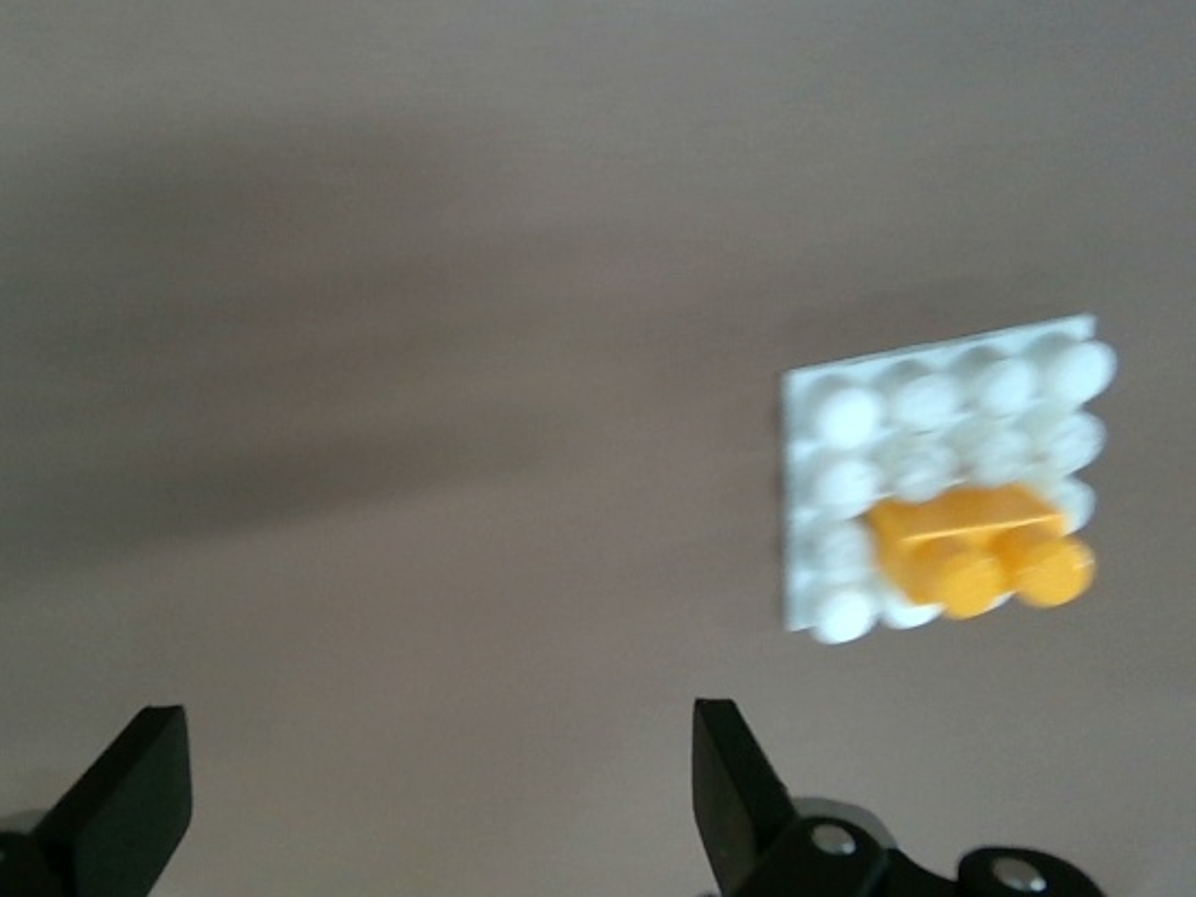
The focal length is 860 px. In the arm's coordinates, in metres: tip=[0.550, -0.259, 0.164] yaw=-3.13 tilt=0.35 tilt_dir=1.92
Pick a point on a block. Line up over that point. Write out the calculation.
Block: at (975, 544)
Going straight down, the gripper lands at: (416, 380)
Error right in the image ≈ 0.207 m
Error up in the image ≈ -0.061 m
Image right, in the arm's axes = (cos(yaw), sin(yaw)) = (cos(-3.13), sin(-3.13)) = (-1.000, -0.012)
Image up, in the arm's axes = (-sin(yaw), cos(yaw)) = (0.012, -1.000)
Move = error right × image right + error up × image up = 0.207 × (-1.000, -0.012) + (-0.061) × (0.012, -1.000) = (-0.208, 0.059) m
Target = tip + move = (0.550, -0.259) + (-0.208, 0.059) = (0.342, -0.200) m
Distance to move = √((-0.208)² + 0.059²) = 0.216 m
Lined up to begin with (within 0.02 m)? 0.216 ≥ 0.02, so no
